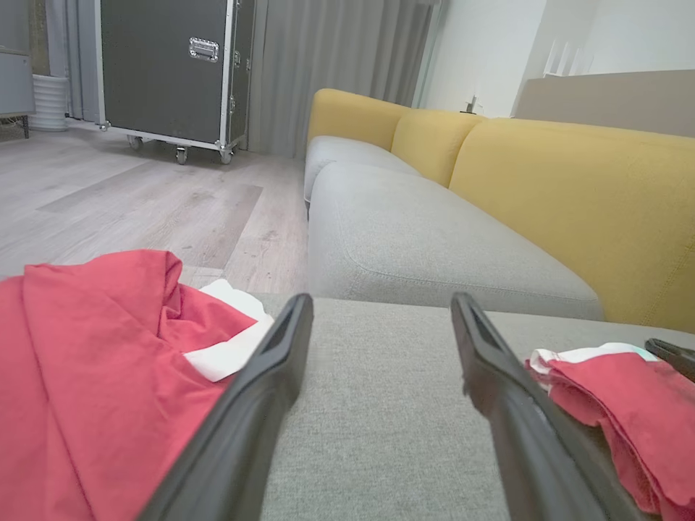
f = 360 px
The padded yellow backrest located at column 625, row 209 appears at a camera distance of 70 cm.
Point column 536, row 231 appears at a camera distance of 97 cm.
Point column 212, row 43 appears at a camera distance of 215 cm.
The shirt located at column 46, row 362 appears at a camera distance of 18 cm.
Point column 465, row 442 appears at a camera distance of 22 cm.
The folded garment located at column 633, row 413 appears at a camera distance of 20 cm.
